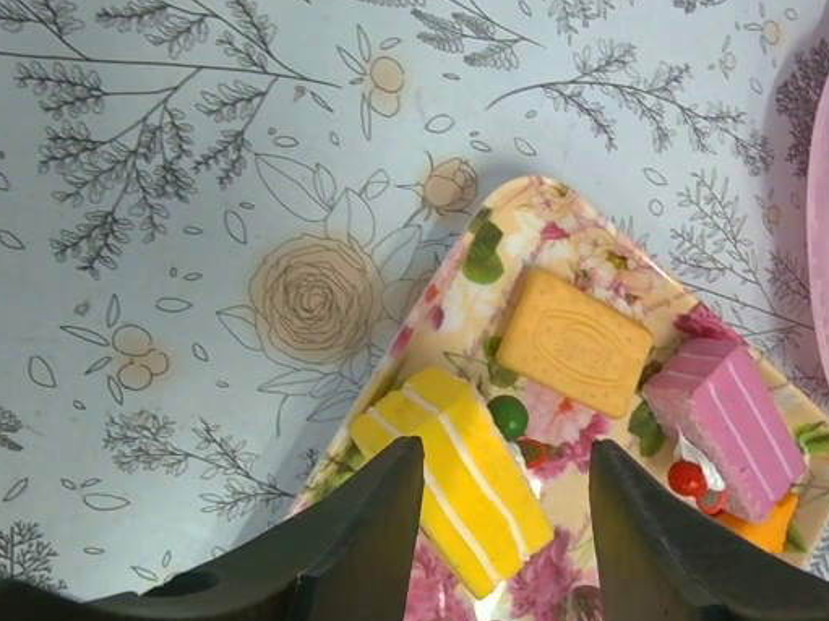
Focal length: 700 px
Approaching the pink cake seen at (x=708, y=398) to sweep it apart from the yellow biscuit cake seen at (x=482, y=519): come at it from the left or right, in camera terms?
Left

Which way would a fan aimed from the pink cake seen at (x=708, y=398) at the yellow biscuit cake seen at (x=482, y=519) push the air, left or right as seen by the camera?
Left

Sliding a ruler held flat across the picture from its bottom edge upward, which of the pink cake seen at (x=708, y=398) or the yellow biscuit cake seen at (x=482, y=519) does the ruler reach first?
The yellow biscuit cake

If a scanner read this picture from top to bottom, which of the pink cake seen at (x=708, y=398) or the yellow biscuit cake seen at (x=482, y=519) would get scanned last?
The yellow biscuit cake

